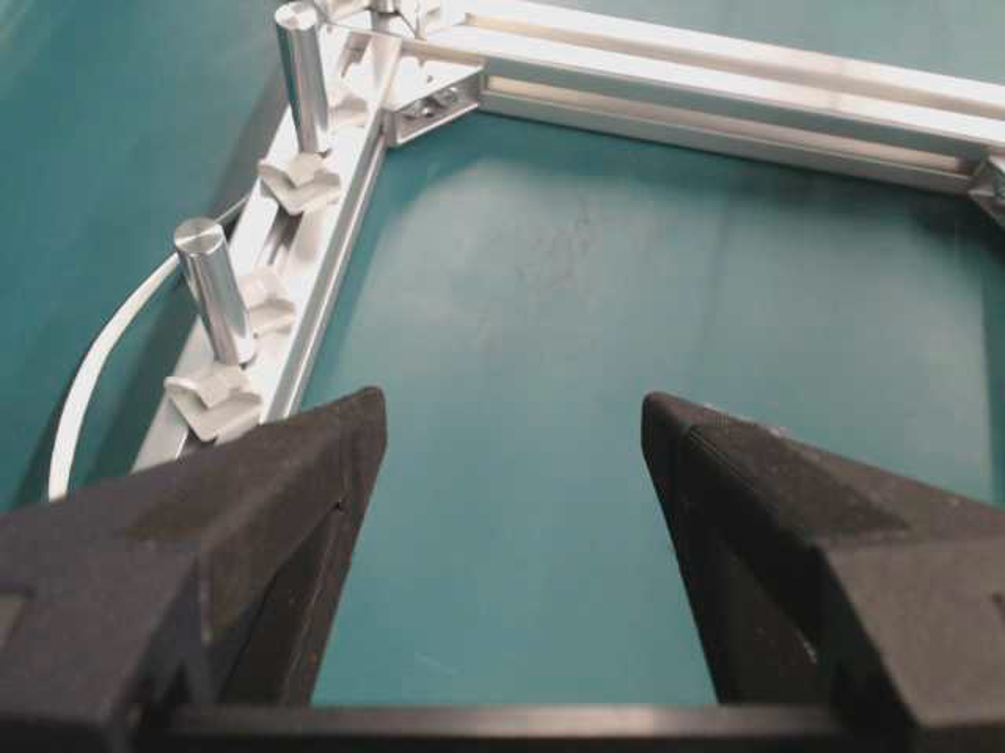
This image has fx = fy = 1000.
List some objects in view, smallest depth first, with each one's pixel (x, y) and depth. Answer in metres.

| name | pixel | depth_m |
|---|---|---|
| silver metal cylinder | [201, 248] | 0.238 |
| gray plastic clip | [219, 402] | 0.266 |
| silver metal cylinder | [297, 22] | 0.281 |
| gray plastic clip | [270, 309] | 0.287 |
| white cable | [76, 403] | 0.297 |
| gray plastic clip | [300, 184] | 0.311 |
| metal corner bracket | [396, 72] | 0.353 |

